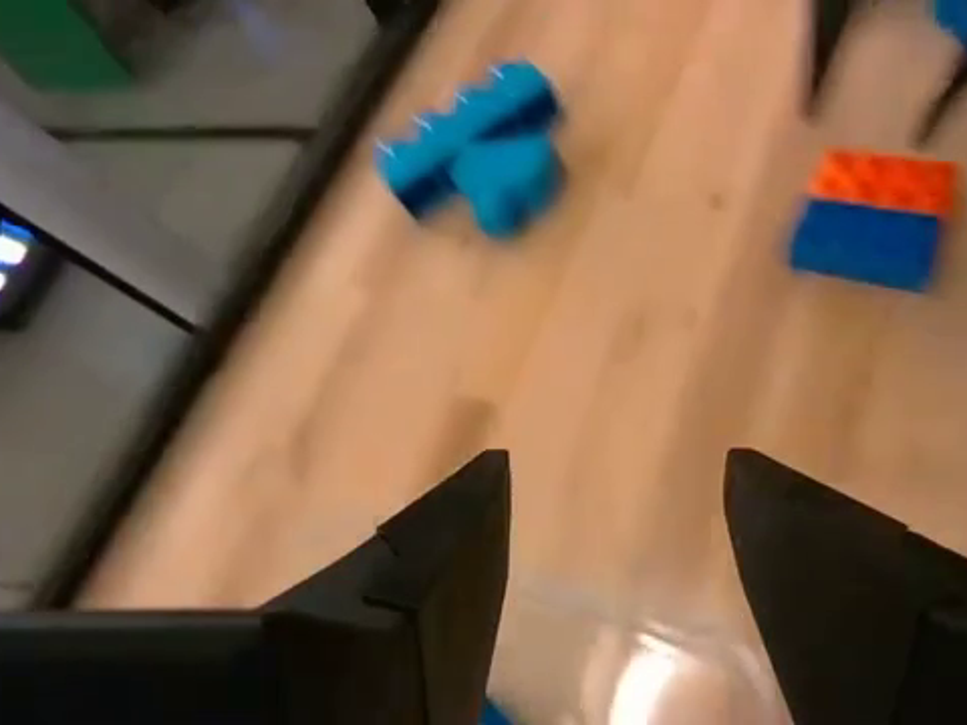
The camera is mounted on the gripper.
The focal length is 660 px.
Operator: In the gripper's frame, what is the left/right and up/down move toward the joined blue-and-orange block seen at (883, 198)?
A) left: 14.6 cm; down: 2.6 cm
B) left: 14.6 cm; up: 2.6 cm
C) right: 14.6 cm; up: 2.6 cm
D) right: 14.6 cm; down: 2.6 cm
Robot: C) right: 14.6 cm; up: 2.6 cm
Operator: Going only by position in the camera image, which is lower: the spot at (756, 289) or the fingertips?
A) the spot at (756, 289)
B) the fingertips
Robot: B) the fingertips
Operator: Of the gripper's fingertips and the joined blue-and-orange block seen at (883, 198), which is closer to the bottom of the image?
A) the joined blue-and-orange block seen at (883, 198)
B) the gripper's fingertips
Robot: B) the gripper's fingertips
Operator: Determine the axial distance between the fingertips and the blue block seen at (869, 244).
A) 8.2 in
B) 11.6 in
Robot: A) 8.2 in
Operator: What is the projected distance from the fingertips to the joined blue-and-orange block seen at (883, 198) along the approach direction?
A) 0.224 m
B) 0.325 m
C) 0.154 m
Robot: A) 0.224 m
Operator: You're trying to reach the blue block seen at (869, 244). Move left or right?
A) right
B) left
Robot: A) right
